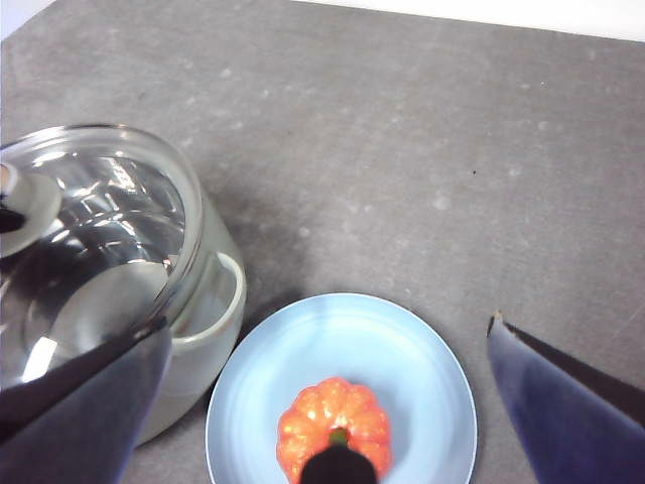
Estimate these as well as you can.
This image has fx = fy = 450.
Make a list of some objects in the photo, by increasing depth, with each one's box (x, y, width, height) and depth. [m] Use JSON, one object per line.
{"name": "white pot", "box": [138, 200, 108, 244], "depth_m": 0.280}
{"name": "orange pumpkin", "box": [276, 377, 115, 107], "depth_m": 0.307}
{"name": "light blue plate", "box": [206, 293, 271, 191], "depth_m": 0.387}
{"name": "clear glass lid", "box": [0, 125, 203, 266], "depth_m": 0.416}

